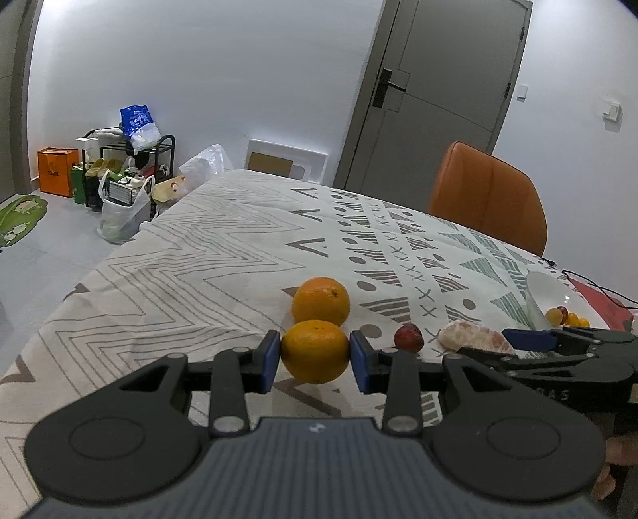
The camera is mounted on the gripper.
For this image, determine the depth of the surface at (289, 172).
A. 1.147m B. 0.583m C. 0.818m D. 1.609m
D
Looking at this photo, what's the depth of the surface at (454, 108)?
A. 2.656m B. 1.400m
B
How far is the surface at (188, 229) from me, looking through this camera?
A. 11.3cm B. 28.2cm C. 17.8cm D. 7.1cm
B
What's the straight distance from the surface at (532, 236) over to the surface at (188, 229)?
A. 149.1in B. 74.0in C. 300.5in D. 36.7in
D
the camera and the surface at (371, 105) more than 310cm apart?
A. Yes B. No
B
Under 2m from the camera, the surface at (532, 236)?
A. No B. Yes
B
